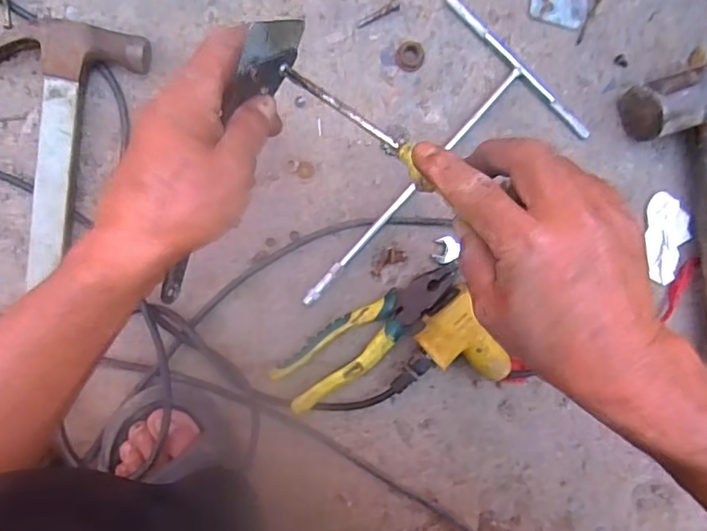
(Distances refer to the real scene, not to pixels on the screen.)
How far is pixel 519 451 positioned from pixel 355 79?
15.27 inches

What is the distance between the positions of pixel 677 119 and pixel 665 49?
96 mm

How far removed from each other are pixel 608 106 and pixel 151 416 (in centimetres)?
50.5

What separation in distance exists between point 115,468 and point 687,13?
0.670 meters

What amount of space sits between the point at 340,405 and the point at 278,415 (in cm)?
5.8

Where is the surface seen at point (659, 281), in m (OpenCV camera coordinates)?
(0.298, 0.015, 0.529)

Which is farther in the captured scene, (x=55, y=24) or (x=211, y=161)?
(x=55, y=24)

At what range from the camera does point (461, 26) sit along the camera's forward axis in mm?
492

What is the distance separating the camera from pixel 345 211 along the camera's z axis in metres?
0.501

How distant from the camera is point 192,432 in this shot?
1.566ft

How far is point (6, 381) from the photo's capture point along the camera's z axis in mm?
261

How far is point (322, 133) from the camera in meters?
0.483

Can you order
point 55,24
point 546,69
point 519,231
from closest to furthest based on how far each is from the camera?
1. point 519,231
2. point 55,24
3. point 546,69

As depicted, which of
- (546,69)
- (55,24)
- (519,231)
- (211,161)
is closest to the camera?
(519,231)

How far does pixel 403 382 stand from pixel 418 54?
0.966ft

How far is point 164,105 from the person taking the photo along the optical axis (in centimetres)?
28.4

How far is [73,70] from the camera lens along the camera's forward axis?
1.439 feet

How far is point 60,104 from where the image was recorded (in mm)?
440

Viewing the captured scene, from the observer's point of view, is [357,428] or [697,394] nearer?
[697,394]

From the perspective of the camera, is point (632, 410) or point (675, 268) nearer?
point (632, 410)

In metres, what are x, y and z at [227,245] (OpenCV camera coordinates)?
(-0.115, -0.018, 0.493)

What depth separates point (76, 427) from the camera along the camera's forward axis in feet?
1.607

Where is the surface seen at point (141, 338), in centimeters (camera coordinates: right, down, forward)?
(-19.2, 6.6, 49.1)
